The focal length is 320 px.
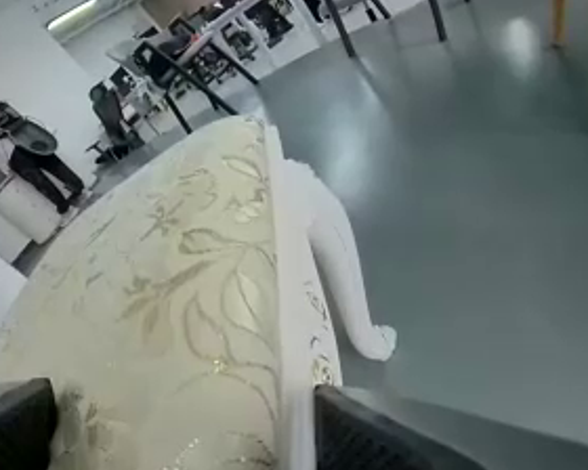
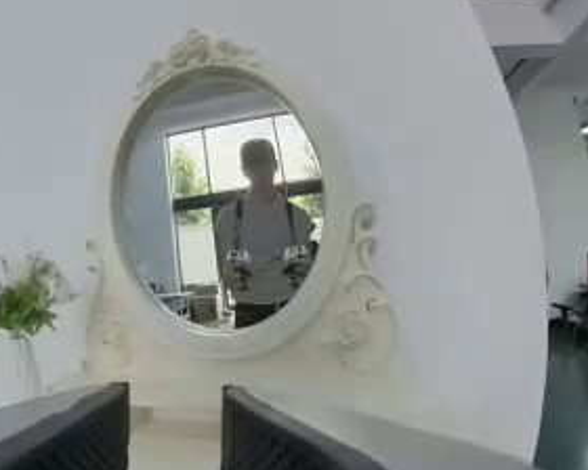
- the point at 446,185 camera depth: 62 cm
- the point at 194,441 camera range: 60 cm
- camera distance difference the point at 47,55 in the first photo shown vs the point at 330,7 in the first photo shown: 145 cm
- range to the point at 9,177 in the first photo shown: 218 cm
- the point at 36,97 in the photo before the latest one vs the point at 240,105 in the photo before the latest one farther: the point at 36,97 in the photo before the latest one
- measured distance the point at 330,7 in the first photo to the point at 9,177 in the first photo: 303 cm
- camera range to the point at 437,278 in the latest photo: 61 cm
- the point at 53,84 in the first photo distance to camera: 275 cm
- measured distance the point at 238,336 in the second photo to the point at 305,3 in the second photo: 73 cm
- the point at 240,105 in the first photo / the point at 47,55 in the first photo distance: 304 cm
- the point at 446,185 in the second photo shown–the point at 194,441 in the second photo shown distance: 72 cm
